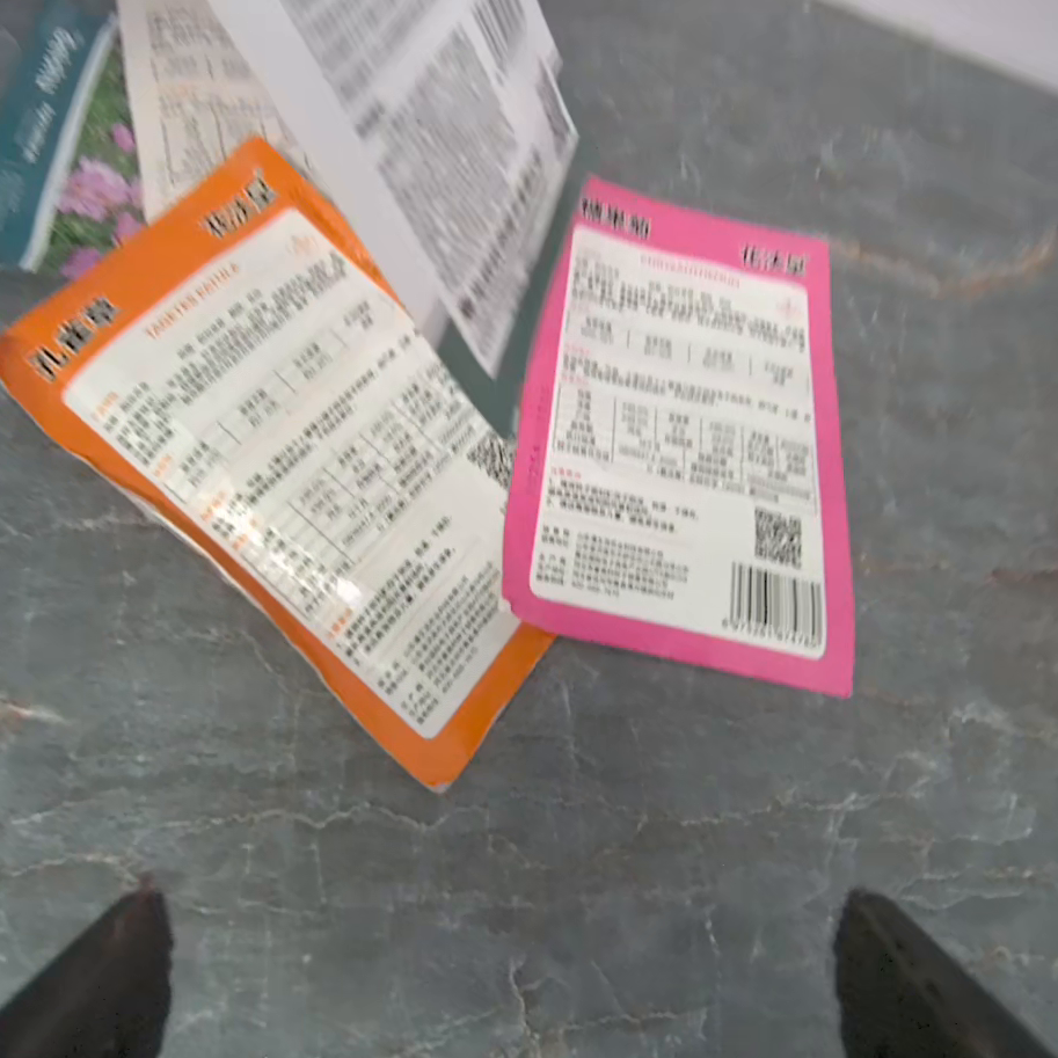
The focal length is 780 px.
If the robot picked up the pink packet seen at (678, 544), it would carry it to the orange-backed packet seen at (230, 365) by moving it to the left in the frame.
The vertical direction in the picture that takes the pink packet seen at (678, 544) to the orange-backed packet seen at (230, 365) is up.
